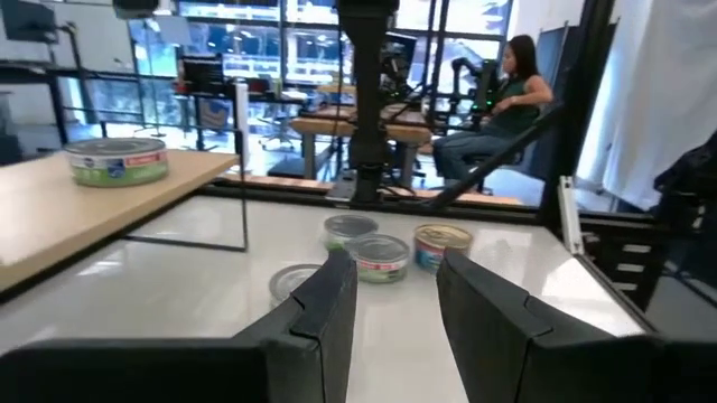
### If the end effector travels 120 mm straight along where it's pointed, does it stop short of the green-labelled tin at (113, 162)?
yep

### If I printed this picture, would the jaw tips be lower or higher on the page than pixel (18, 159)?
lower

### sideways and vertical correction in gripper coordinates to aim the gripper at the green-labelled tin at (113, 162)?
left 243 mm and down 22 mm

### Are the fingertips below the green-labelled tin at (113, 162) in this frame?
yep

